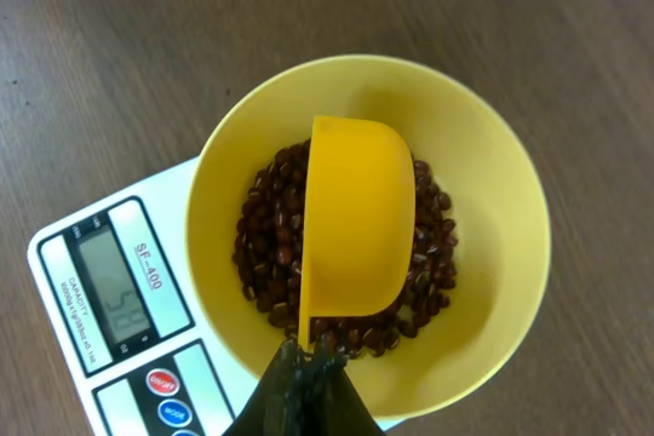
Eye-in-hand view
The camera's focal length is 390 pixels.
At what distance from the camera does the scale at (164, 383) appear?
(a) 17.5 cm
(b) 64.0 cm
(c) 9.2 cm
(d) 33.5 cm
a
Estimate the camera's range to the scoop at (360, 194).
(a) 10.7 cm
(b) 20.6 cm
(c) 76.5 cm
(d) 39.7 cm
a
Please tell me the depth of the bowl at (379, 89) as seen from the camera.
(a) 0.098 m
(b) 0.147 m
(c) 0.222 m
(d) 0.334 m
b
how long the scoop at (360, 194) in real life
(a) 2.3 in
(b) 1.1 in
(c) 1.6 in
a
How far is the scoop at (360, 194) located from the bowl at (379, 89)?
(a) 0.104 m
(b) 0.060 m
b
